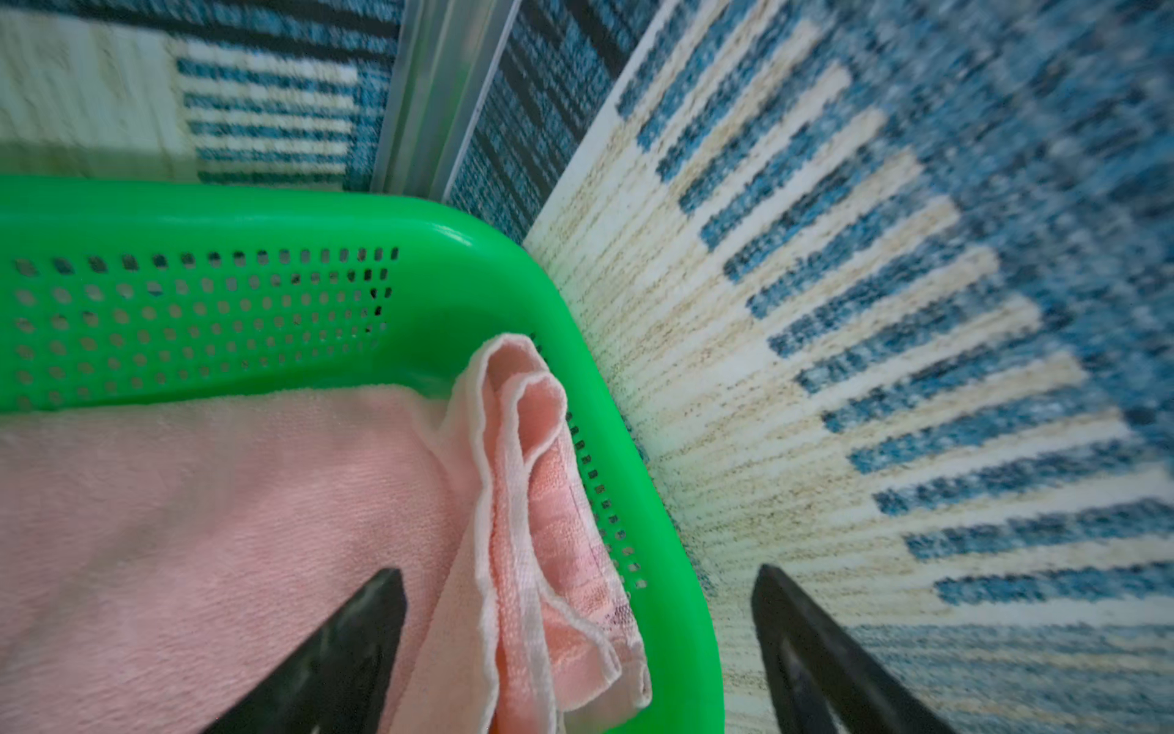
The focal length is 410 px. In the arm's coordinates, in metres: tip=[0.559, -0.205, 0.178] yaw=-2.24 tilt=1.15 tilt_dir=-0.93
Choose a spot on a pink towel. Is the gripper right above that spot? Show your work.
Pink towel: at (197, 523)
Spot straight below the gripper: (489, 619)
Offset right in the image ~ -0.097 m
Offset up in the image ~ 0.032 m
Image right, in the arm's axes = (cos(yaw), sin(yaw)) = (cos(-2.24), sin(-2.24)) = (-0.620, -0.784)
Image up, in the arm's axes = (-sin(yaw), cos(yaw)) = (0.784, -0.620)
Move = offset right * image right + offset up * image up = -0.097 * (-0.620, -0.784) + 0.032 * (0.784, -0.620) = (0.085, 0.056) m
Goal = tip + move = (0.559, -0.205) + (0.085, 0.056) = (0.644, -0.149) m
Length of the move = sqrt(0.085**2 + 0.056**2) = 0.102 m
Lined up (within 0.02 m)? 0.102 >= 0.02, so no
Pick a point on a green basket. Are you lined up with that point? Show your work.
Green basket: at (177, 292)
Spot straight below the gripper: (489, 619)
Offset right in the image ~ -0.125 m
Offset up in the image ~ 0.097 m
Image right, in the arm's axes = (cos(yaw), sin(yaw)) = (cos(-2.24), sin(-2.24)) = (-0.620, -0.784)
Image up, in the arm's axes = (-sin(yaw), cos(yaw)) = (0.784, -0.620)
Move = offset right * image right + offset up * image up = -0.125 * (-0.620, -0.784) + 0.097 * (0.784, -0.620) = (0.154, 0.038) m
Goal = tip + move = (0.559, -0.205) + (0.154, 0.038) = (0.713, -0.167) m
Length of the move = sqrt(0.154**2 + 0.038**2) = 0.159 m
Lined up (within 0.02 m)? 0.159 >= 0.02, so no
